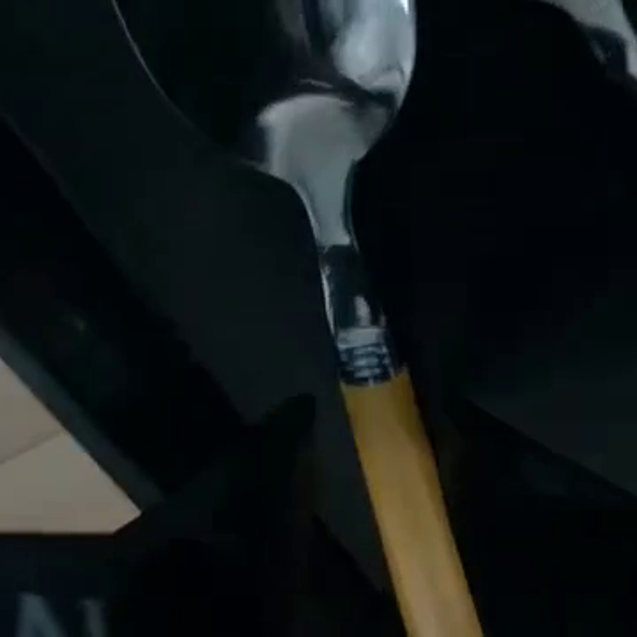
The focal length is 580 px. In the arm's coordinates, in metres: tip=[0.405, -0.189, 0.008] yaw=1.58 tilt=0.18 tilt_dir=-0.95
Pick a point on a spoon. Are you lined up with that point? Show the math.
Spoon: pixel (283, 71)
Where the gripper would land: (383, 424)
Gap right in the image: about -0.018 m
Gap up in the image: about 0.061 m
Image right, in the arm's axes = (cos(yaw), sin(yaw)) = (cos(1.58), sin(1.58)) = (-0.009, 1.000)
Image up, in the arm's axes = (-sin(yaw), cos(yaw)) = (-1.000, -0.009)
Move = gap right * image right + gap up * image up = -0.018 * (-0.009, 1.000) + 0.061 * (-1.000, -0.009) = (-0.061, -0.019) m
Goal = tip + move = (0.405, -0.189) + (-0.061, -0.019) = (0.344, -0.208) m
Length of the move = sqrt((-0.061)^2 + (-0.019)^2) = 0.064 m
Lined up (within 0.02 m)? 0.064 >= 0.02, so no
